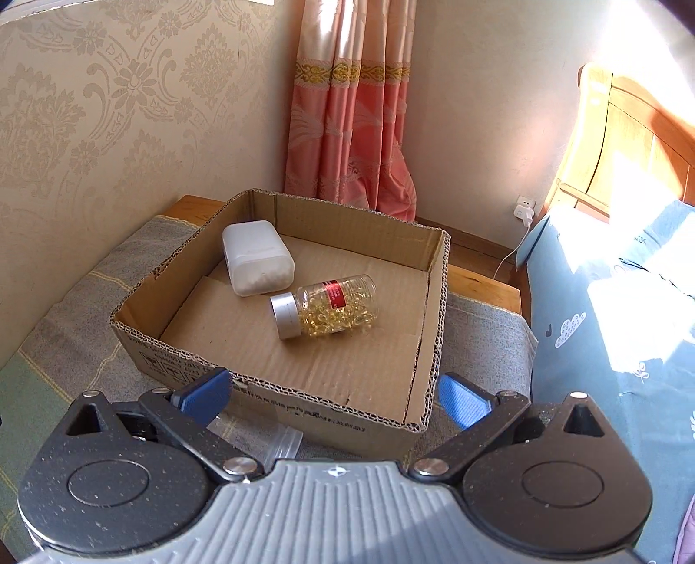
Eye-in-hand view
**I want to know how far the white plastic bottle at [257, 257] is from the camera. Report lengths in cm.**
about 30.5cm

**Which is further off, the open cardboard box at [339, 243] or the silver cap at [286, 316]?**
the open cardboard box

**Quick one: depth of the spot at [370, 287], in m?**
about 0.287m

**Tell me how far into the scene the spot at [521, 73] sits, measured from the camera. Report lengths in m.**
about 0.856m

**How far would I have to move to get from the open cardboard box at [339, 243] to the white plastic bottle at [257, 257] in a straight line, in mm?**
about 127mm

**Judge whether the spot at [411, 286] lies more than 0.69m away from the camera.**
no

